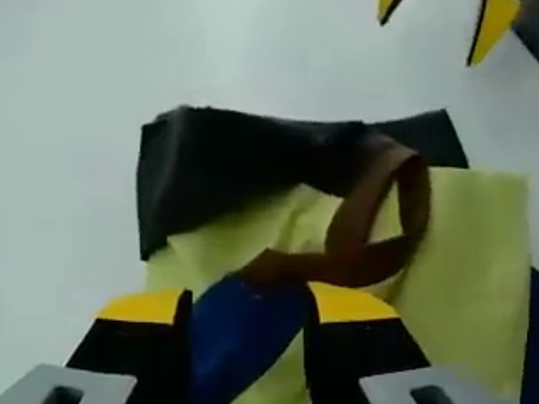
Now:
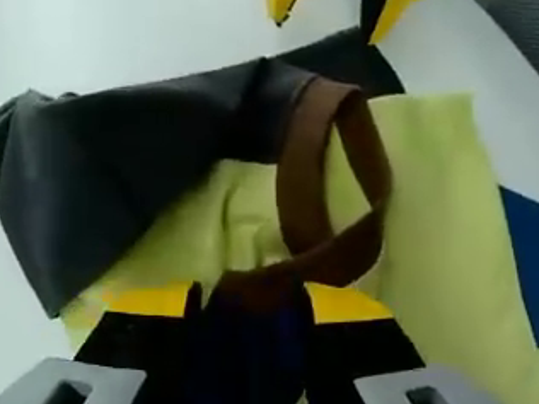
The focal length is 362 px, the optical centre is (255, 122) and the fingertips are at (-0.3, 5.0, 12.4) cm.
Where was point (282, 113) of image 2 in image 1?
[358, 163]
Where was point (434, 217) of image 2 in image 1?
[457, 273]
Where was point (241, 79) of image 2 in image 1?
[336, 130]
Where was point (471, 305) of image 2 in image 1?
[465, 362]
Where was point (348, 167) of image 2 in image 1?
[396, 214]
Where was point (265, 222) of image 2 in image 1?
[316, 234]
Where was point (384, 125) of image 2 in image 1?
[438, 188]
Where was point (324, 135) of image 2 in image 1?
[384, 186]
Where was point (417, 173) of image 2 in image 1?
[455, 233]
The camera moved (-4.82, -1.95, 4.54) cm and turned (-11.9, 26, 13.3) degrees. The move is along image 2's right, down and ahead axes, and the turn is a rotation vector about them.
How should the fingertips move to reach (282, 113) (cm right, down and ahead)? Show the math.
Same point in image 1: (358, 163)
Lens distortion: small
With the camera's turn undone = (358, 163) rotated by (11.9, -26, -13.3) degrees = (189, 82)
Parallax in x = 189 - 282 = -93 px
Pixels from centre = 189 - 255 = -66 px
Depth = (focal length · move right - pixels from centre · move ahead) / parallax = (362 · (-4.82) - (-66) · 4.54) / (-93) = (-1744.84 - (-299.64)) / (-93) = -1445.2 / (-93) = 15.5 cm
Right of the camera = (x - centre x) · depth / focal length = (282 - 255) · 15.5 / 362 = 1.2 cm
Down from the camera = (y - centre y) · depth / focal length = (113 - 122) · 15.5 / 362 = -0.4 cm
Offset = (right, down, depth) - fingertips = (1.2, -0.4, 15.5) - (-0.3, 5.0, 12.4) = (1.5, -5.4, 3.1) cm
Between the fingers? no
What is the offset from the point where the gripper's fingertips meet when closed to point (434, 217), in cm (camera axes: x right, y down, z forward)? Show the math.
Same point in image 1: (457, 273)
Lens distortion: too large to triangulate
Depth ≈ 14.9 cm
Right of the camera ≈ 8.3 cm
Down from the camera ≈ 4.4 cm
Offset = (right, down, depth) - fingertips = (8.3, 4.4, 14.9) - (-0.3, 5.0, 12.4) = (8.6, -0.6, 2.5) cm
Between the fingers? no
